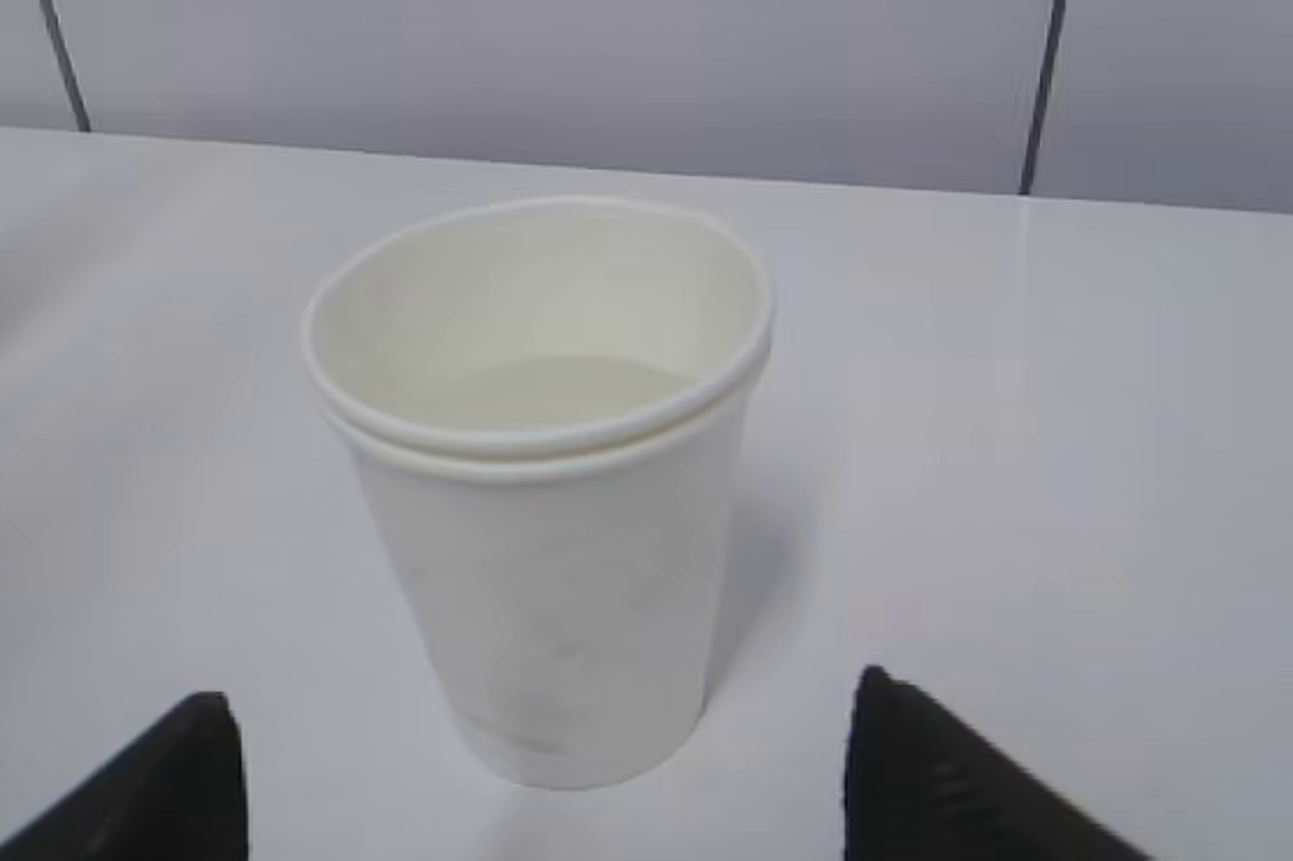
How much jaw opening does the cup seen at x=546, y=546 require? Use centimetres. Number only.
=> 6.1
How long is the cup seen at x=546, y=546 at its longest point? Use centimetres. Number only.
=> 10.2
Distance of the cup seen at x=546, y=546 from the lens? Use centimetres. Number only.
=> 16.4
